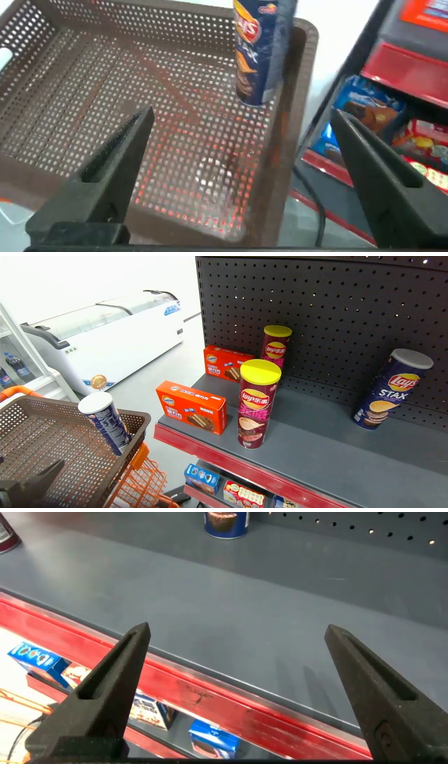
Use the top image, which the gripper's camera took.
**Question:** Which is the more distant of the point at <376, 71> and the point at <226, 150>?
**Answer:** the point at <226, 150>

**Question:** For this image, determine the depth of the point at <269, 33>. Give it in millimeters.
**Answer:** 240 mm

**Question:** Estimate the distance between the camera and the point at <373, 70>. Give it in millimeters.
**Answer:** 255 mm

